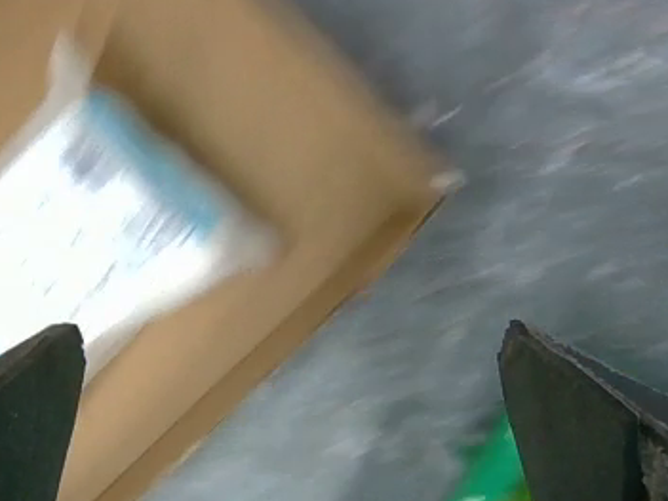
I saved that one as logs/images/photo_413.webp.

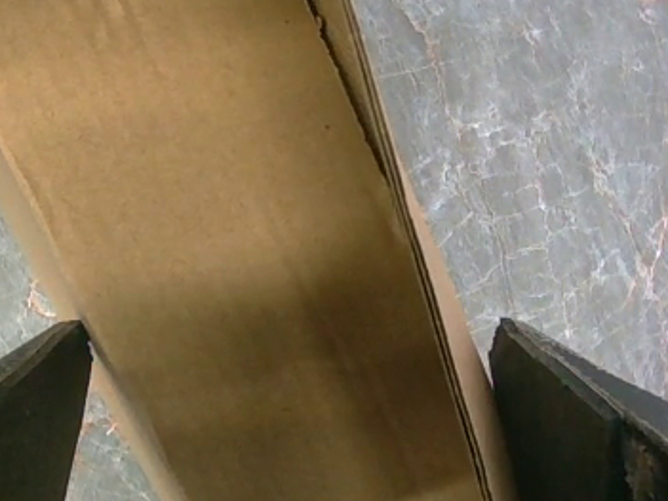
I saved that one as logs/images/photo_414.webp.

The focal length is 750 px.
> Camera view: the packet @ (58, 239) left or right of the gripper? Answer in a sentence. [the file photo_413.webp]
I'm going with left.
